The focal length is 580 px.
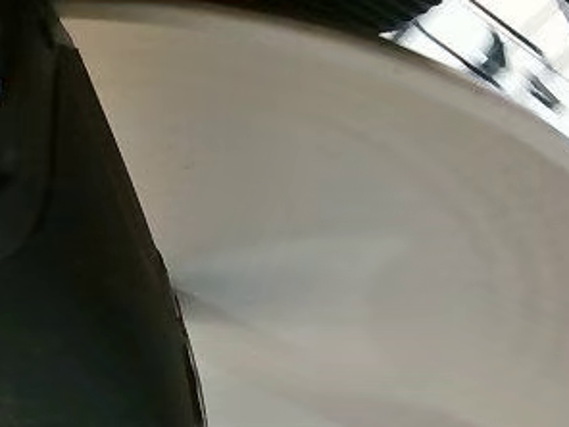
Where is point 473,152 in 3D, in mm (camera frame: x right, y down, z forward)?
(27, -9, 94)

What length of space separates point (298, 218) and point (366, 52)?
1.90 inches

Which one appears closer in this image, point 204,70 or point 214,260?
point 204,70

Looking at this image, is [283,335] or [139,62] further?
[283,335]

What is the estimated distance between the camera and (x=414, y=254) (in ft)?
0.41

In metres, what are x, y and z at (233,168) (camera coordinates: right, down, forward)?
(-0.009, -0.008, 0.107)

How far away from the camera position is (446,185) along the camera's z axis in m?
0.10

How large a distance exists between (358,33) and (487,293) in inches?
2.86

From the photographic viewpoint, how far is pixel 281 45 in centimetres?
7.4

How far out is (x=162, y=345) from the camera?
71mm

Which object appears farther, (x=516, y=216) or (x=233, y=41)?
(x=516, y=216)

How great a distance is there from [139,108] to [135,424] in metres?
0.05

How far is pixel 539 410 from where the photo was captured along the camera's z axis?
0.15 meters

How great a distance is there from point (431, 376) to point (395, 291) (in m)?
0.03

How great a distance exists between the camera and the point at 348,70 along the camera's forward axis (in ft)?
0.26

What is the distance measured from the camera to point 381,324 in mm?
142

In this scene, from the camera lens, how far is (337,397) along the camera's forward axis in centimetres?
16.2
